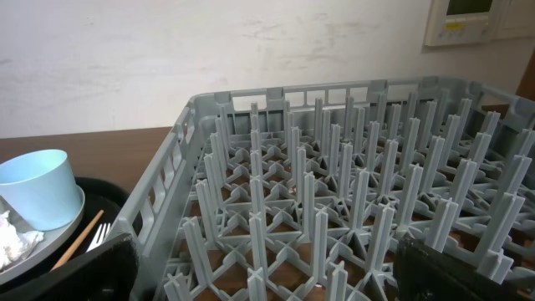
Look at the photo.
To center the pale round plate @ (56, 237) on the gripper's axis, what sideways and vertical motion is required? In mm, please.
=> Left 260 millimetres / down 165 millimetres.
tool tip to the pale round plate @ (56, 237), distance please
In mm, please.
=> Roughly 358 millimetres.
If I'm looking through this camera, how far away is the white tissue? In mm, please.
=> Roughly 330 millimetres.
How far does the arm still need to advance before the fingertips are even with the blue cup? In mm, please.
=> Roughly 185 millimetres.
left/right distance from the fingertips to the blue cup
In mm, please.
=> Left 257 millimetres.
